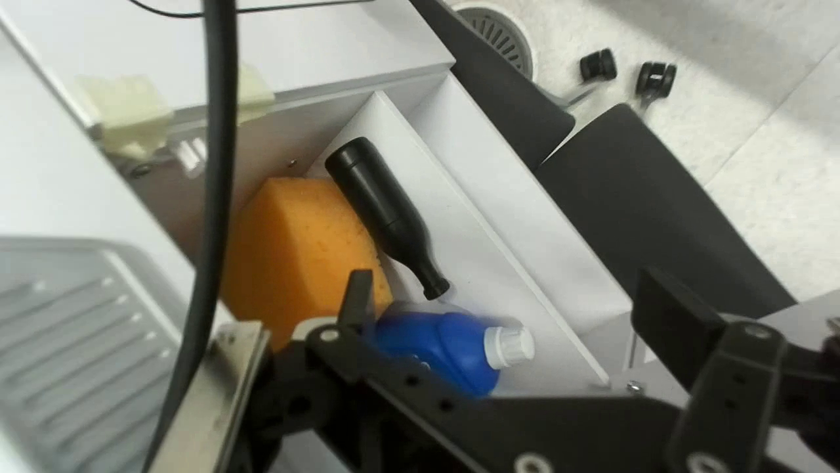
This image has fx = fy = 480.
Operator: Along whichever side is longest, how long is the black bottle? A rough figure will do. Answer in a sentence.
Robot: From one end to the other, the black bottle is roughly 111 mm.
Operator: How far off is the sponge at column 298, row 242 from the black bottle at column 357, row 168? A rough figure will do. Answer in a sentence.
Robot: The black bottle at column 357, row 168 and the sponge at column 298, row 242 are 56 mm apart.
Operator: Looking at the black bottle, how wide is it? A rough figure will do. Answer in a sentence.
Robot: Measured across, the black bottle comes to 32 mm.
